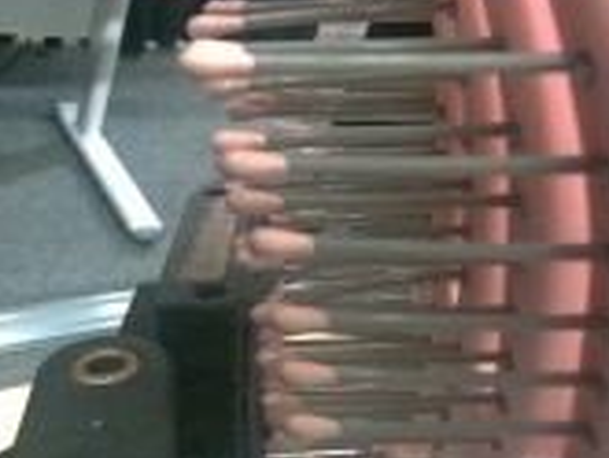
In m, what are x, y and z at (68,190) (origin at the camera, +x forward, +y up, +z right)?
(1.641, 0.080, -0.485)

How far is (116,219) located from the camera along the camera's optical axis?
1613mm

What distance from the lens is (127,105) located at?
6.644 ft

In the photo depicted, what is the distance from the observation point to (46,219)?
1540 millimetres

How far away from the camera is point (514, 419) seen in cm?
6.8

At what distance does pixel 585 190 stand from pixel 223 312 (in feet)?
0.132

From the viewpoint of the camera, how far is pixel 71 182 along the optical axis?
166.3 cm

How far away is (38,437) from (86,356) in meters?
0.012

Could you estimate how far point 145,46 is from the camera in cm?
227.4

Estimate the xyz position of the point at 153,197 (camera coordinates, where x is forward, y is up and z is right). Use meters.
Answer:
(1.724, 0.068, -0.326)

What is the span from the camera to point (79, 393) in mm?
71

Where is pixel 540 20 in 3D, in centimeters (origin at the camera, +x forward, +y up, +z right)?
(5.6, 1.5, 1.7)

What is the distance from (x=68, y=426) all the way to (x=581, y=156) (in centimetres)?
4.6

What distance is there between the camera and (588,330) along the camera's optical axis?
61 mm

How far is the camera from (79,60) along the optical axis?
2.119m
